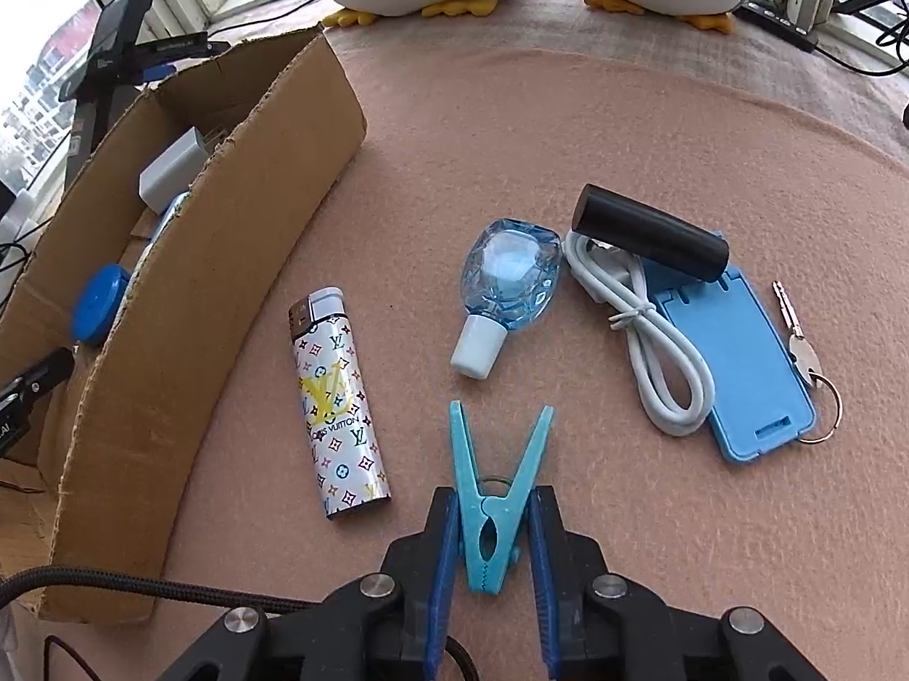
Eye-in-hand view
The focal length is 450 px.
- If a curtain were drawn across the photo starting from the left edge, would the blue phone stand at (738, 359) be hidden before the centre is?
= no
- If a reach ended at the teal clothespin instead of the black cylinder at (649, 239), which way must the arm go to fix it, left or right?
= right
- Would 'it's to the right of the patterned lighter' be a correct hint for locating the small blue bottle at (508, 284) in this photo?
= yes
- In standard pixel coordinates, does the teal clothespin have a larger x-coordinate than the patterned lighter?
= yes
